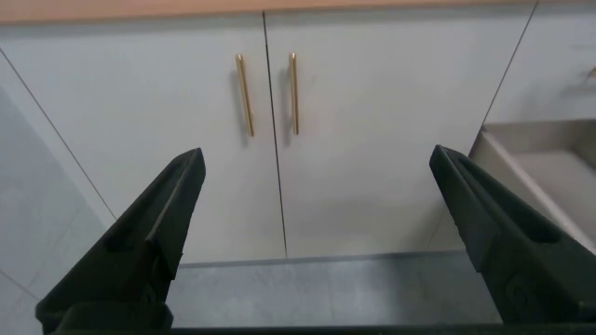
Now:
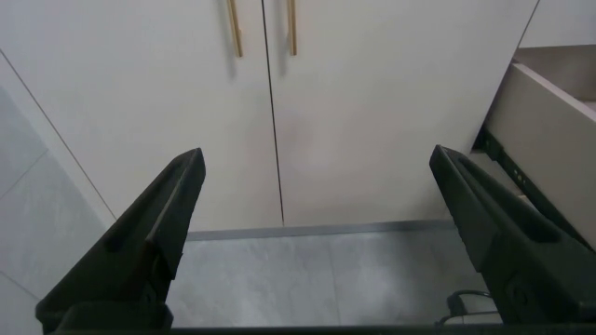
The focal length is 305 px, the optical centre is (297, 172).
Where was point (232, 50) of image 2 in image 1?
[245, 129]
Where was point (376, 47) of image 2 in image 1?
[366, 124]
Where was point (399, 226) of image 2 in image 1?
[391, 255]
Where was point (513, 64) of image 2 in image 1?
[481, 132]
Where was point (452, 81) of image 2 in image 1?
[431, 147]
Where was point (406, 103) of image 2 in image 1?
[392, 163]
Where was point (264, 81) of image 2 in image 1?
[271, 149]
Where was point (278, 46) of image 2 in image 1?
[284, 125]
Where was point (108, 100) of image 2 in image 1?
[138, 165]
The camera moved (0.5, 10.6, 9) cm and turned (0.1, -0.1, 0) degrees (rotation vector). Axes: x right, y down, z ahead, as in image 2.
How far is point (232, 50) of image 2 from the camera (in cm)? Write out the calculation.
Same point in image 1: (245, 129)
Lens distortion: small
Corrected for the turn = (245, 129) rotated by (-0.1, 0.1, 0) degrees = (246, 130)
Parallax in y = 130 - 50 = 80 px
Pixels from centre = 130 - 172 = -42 px
Depth = (focal length * move down - pixels from centre * move ahead) / parallax = (305 * 10.6 - (-42) * 9) / 80 = (3233 - (-378)) / 80 = 3611 / 80 = 45.1 cm
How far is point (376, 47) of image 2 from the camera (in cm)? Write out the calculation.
Same point in image 1: (366, 124)
Lens distortion: small
Corrected for the turn = (366, 124) rotated by (-0.1, 0.1, 0) degrees = (367, 125)
Parallax in y = 125 - 47 = 78 px
Pixels from centre = 125 - 172 = -47 px
Depth = (focal length * move down - pixels from centre * move ahead) / parallax = (305 * 10.6 - (-47) * 9) / 78 = (3233 - (-423)) / 78 = 3656 / 78 = 46.9 cm
